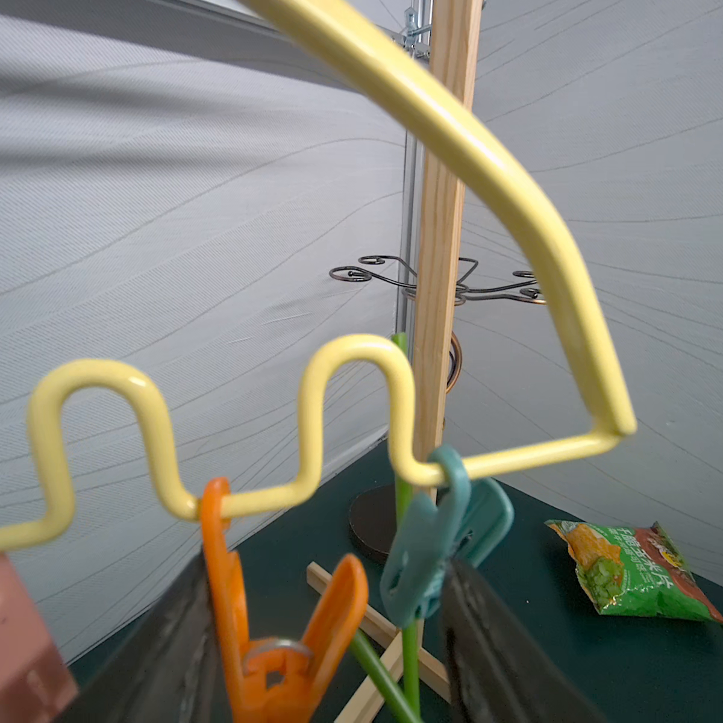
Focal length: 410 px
* **left or right the teal clothespin near (419, 561):** Right
* **the pink clothespin near (5, 661) left or right of hand:** Left
* **the orange clothespin near (302, 661) offset from fingertips:** Left: 7 mm, then down: 11 mm, then back: 11 mm
* **the pink clothespin near (5, 661) z distance from camera:** 82 mm
* **gripper line to the teal clothespin near (419, 561), vertical (wrist cam):** Up: 7 mm
